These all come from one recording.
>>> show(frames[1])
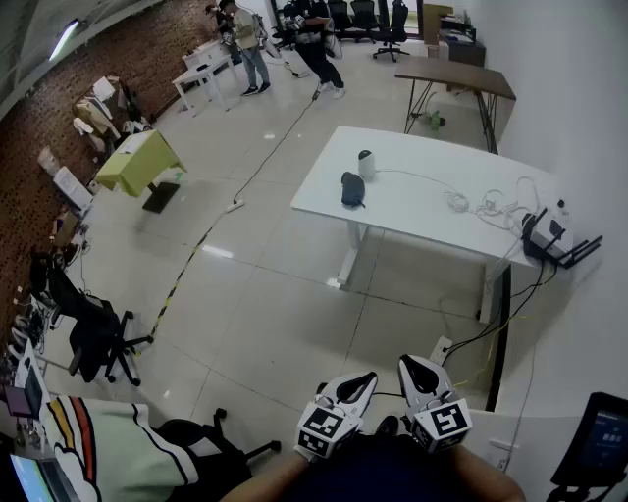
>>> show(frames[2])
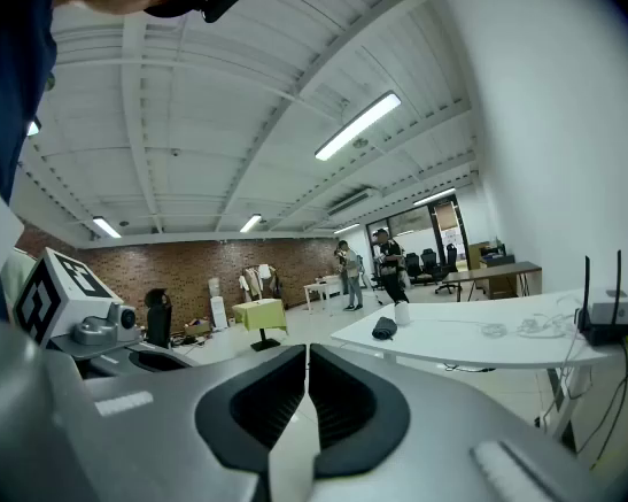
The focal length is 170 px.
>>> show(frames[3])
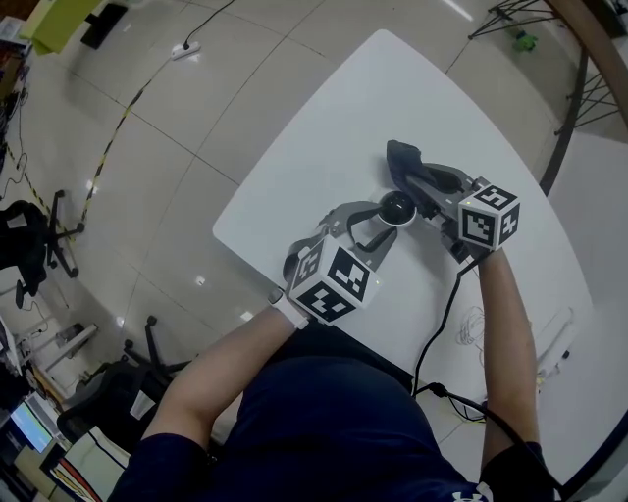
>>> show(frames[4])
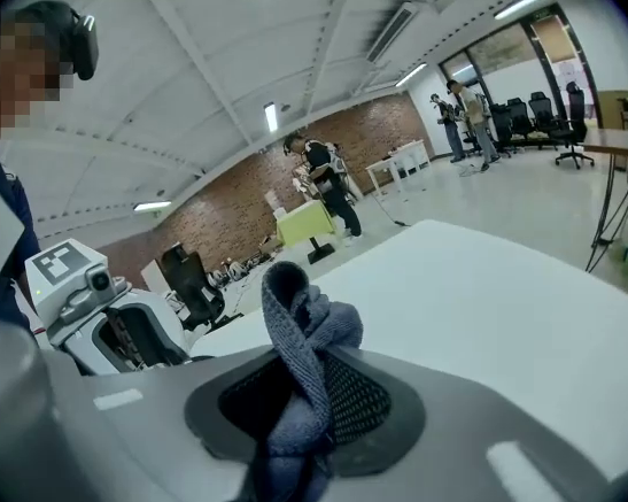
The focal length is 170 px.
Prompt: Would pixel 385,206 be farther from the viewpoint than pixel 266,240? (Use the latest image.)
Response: nope

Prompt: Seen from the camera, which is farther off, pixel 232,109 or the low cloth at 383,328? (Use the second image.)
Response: pixel 232,109

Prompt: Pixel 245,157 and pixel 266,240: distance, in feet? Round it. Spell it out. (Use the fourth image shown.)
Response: seven feet

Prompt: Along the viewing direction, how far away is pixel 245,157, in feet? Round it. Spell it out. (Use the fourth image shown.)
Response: thirteen feet

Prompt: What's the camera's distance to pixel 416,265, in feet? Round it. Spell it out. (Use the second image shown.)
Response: sixteen feet

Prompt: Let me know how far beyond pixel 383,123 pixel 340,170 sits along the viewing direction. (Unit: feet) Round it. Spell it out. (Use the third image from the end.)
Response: four feet

